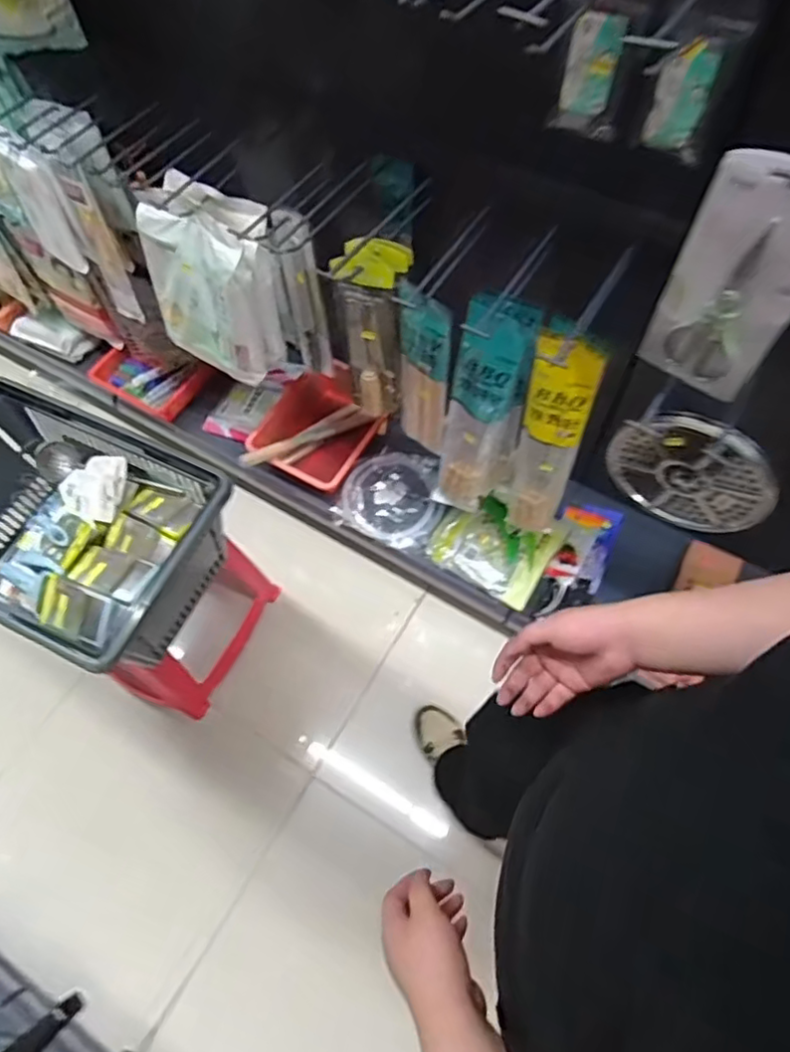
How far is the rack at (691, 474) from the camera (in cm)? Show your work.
Edge pixels: (605, 452), (779, 494)
Actual span ≈ 25.3 cm
Span in pixels = √((779 − 605)² + (494 − 452)²) = 179 px
Focal length ≈ 620 px
Distance from the camera = focal length × actual span / span in pixels = 620 × 25.3 / 179 = 87.6 cm
